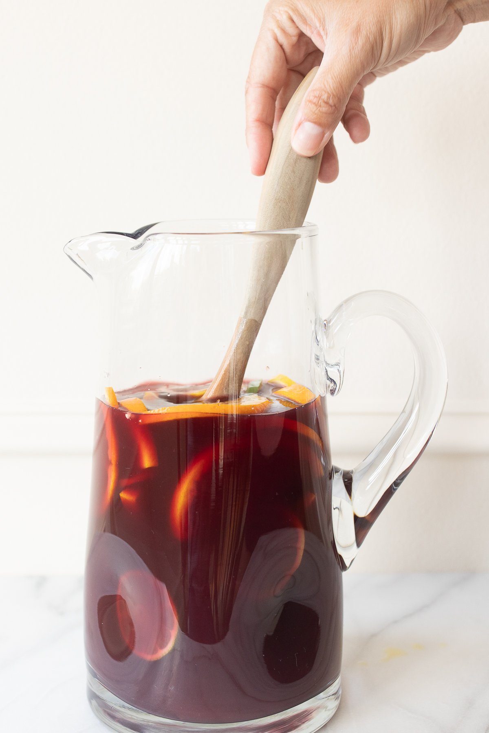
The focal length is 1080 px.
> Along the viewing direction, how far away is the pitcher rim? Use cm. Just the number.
50.9
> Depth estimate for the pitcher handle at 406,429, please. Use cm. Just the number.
56.1
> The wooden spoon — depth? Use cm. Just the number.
51.1
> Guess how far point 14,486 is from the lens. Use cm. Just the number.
73.5
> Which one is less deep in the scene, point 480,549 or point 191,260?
point 191,260
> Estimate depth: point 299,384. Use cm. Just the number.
53.8
